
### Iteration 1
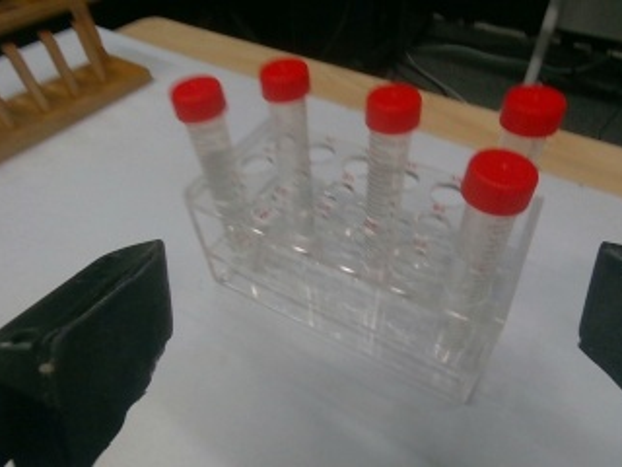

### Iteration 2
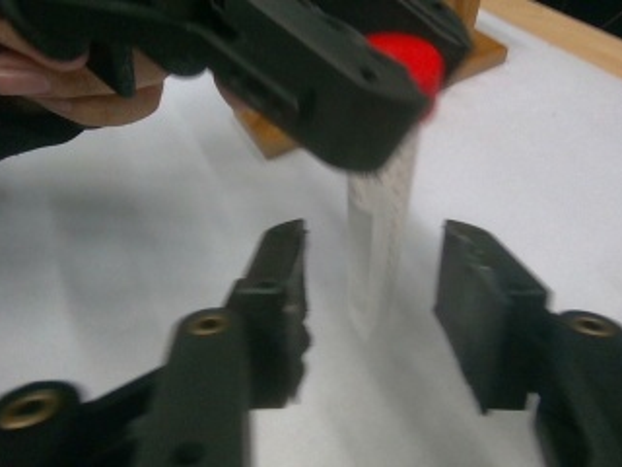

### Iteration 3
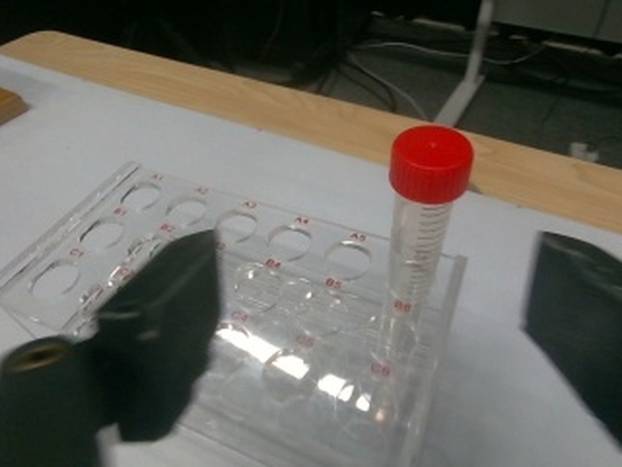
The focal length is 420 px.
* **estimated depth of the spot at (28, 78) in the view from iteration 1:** 35.5 centimetres
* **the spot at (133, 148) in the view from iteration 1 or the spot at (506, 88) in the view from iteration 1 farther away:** the spot at (506, 88) in the view from iteration 1
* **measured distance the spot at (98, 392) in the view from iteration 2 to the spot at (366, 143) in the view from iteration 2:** 20.8 centimetres
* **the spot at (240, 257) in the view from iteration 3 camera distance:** 16.1 centimetres
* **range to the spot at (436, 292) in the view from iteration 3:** 14.2 centimetres
